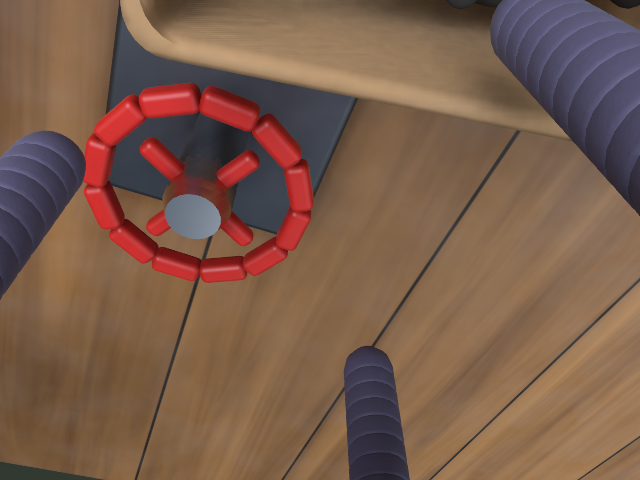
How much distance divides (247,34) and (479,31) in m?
0.091

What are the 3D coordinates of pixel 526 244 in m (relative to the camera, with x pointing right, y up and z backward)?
(0.132, -0.003, -0.323)

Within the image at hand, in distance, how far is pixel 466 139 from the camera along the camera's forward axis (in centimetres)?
27.8

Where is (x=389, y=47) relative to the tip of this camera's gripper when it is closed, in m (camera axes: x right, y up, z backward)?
(0.021, 0.041, 0.005)

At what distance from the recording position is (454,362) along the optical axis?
397mm

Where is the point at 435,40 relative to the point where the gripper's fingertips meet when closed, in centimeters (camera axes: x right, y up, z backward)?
(3.7, 4.9, -1.0)

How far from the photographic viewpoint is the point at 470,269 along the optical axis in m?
0.337

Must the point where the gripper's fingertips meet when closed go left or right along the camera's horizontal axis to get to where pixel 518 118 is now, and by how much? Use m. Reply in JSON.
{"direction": "right", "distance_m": 0.049}

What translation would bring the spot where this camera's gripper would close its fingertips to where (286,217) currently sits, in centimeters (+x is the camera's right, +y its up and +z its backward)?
(-1.2, -0.1, -7.7)

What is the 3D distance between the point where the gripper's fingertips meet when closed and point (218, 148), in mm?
94

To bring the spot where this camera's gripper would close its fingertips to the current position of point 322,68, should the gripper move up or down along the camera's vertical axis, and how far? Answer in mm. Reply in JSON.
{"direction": "up", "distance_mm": 28}

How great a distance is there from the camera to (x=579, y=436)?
462 millimetres

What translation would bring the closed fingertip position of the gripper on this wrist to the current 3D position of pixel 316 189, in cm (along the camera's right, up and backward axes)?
(0.0, 1.8, -14.8)

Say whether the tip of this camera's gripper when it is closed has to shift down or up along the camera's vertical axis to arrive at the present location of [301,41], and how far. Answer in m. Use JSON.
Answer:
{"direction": "up", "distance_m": 0.038}

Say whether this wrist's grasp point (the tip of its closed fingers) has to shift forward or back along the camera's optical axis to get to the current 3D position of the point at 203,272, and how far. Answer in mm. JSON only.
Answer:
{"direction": "forward", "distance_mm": 93}

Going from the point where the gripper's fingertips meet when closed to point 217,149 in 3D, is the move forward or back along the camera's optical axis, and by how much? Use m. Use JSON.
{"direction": "forward", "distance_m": 0.078}

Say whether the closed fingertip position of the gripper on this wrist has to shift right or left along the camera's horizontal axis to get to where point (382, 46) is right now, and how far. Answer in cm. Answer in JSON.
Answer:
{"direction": "right", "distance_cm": 1.9}

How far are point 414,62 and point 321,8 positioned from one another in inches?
1.61

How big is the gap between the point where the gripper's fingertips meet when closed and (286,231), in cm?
7.9

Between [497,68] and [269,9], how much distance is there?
66 millimetres
